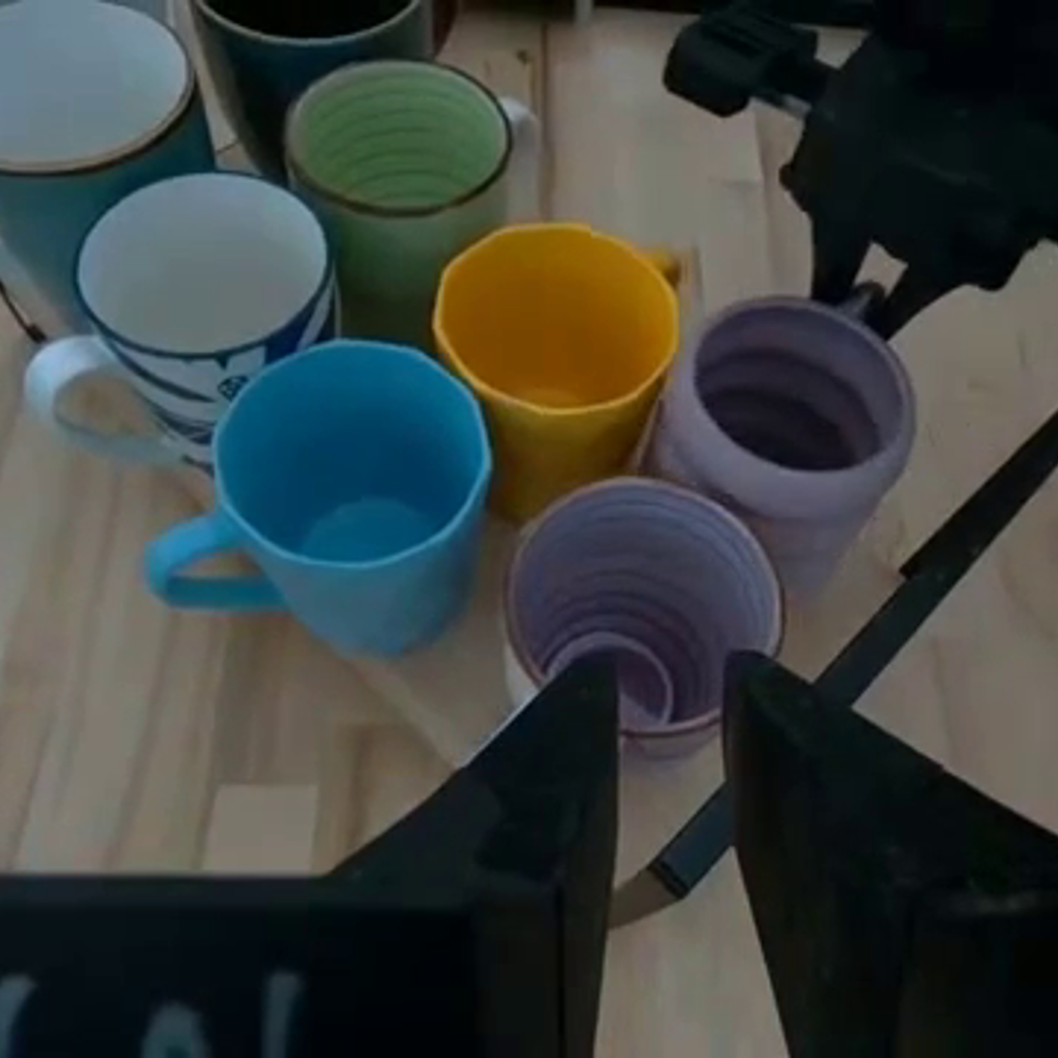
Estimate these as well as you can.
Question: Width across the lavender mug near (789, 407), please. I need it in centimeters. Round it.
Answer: 8 cm wide.

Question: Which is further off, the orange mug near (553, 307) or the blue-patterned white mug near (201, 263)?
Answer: My answer is the orange mug.

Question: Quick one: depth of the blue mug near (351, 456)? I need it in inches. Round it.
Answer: The camera is 14 in from the blue mug near (351, 456).

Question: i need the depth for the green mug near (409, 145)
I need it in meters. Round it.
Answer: Roughly 0.38 m.

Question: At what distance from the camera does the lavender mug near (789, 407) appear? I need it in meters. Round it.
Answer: 0.36 m or so.

